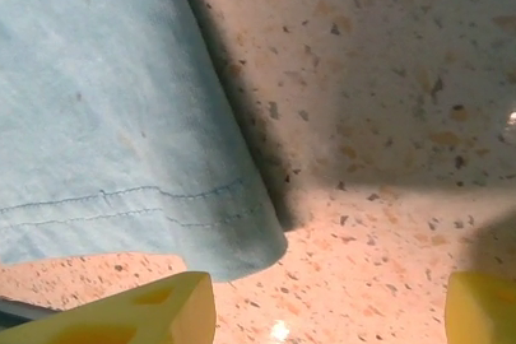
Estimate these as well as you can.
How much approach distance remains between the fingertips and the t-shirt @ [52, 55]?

5.6 cm

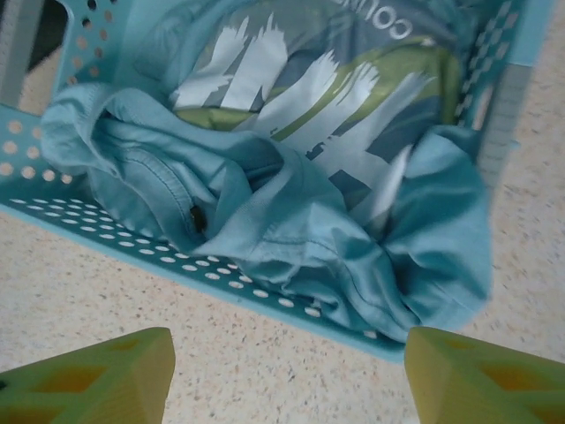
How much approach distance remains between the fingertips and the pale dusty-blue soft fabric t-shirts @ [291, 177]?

10.9 cm

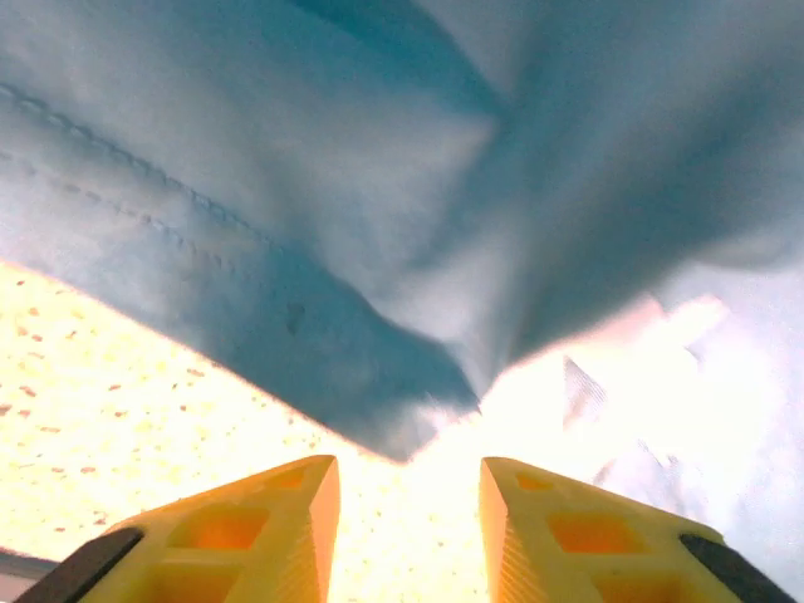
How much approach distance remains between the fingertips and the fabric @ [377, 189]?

2.1 cm

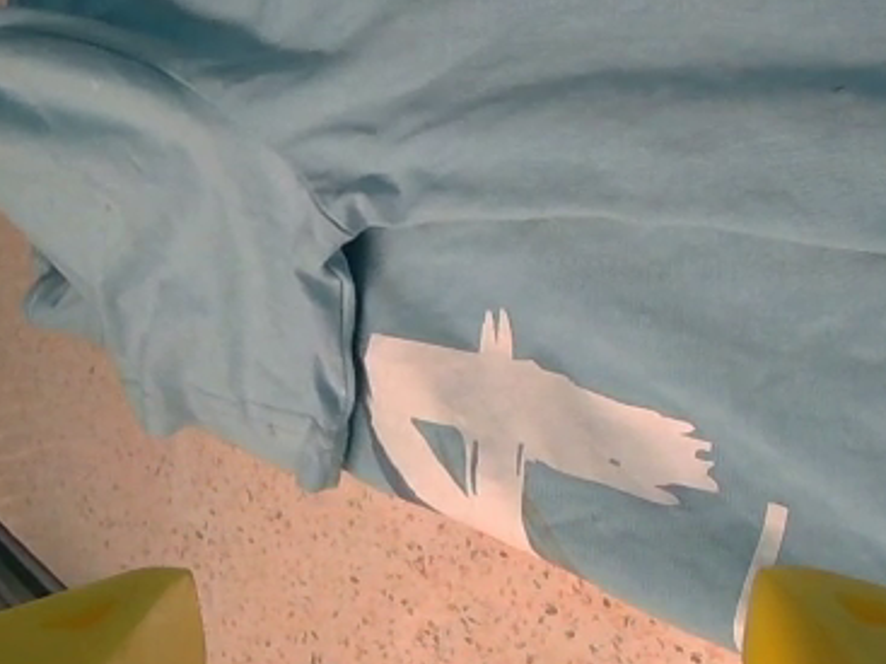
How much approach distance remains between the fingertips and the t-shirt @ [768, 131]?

12.1 cm

